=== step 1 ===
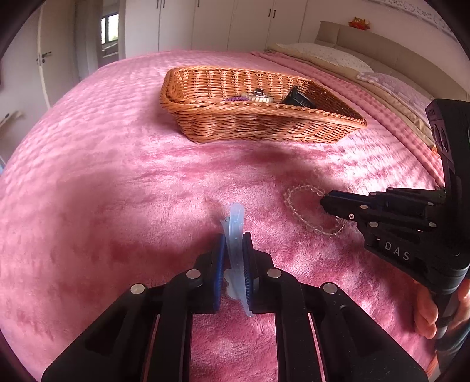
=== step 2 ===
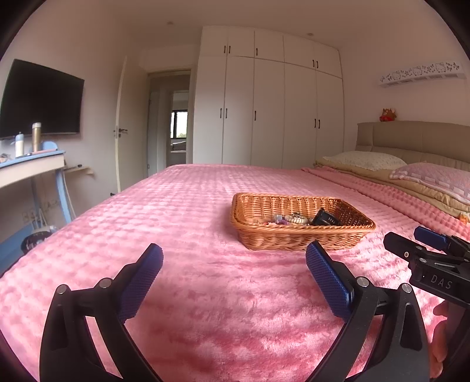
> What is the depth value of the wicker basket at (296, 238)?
0.290 m
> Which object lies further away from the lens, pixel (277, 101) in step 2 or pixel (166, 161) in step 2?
pixel (166, 161) in step 2
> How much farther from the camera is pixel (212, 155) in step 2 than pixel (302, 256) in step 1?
2.046 m
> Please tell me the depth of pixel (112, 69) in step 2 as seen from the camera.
1.395 m
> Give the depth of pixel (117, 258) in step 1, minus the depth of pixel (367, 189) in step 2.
-0.709 m
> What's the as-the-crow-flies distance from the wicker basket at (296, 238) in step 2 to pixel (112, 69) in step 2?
2.491 m
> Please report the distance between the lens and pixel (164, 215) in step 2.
0.427 m
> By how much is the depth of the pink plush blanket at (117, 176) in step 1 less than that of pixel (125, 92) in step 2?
1.633 m
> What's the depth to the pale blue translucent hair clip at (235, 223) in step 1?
0.130 m
